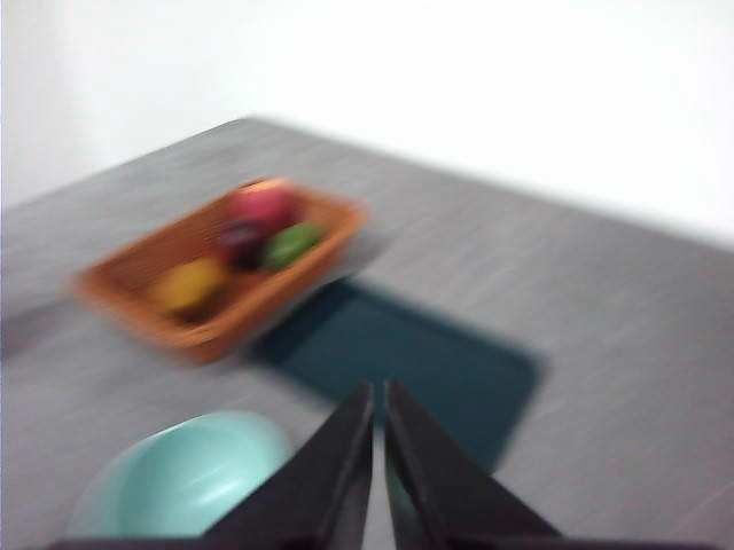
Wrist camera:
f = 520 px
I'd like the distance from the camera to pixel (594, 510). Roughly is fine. It's 16 inches away.
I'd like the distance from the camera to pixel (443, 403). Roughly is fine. It's 19 inches away.
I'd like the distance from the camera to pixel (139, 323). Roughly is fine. It's 19 inches away.
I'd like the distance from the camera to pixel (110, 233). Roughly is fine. It's 28 inches away.
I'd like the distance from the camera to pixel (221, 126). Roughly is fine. It's 41 inches away.
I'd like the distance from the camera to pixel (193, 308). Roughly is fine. It's 20 inches away.
